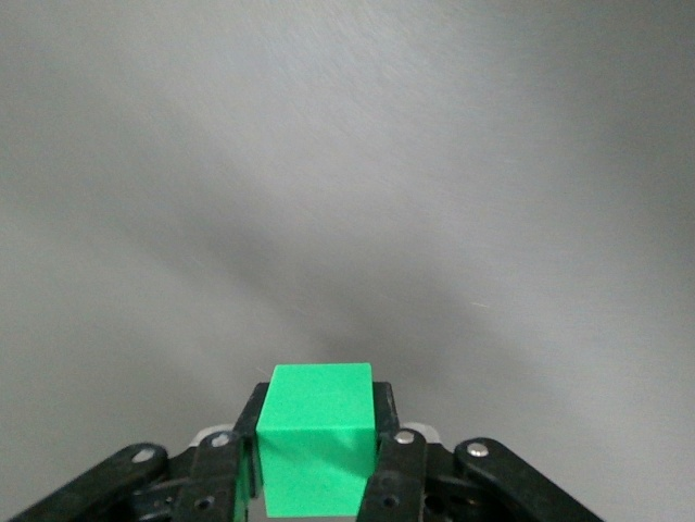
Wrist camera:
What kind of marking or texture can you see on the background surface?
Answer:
The grey surface is mostly plain, with a faint fine grain and blurry light and dark patches.
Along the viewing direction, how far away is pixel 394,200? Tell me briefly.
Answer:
Close to 23 cm.
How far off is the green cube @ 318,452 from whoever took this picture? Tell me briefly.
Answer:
12 cm, roughly.
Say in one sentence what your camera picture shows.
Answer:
It shows a green block between the black fingers of my gripper, against a plain grey surface.
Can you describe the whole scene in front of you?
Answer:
My black gripper fingers reach in from the bottom of the view, with a bright green block between them. Beyond them is a plain grey surface with soft shadows and lighter patches, and no other objects stand out on it.
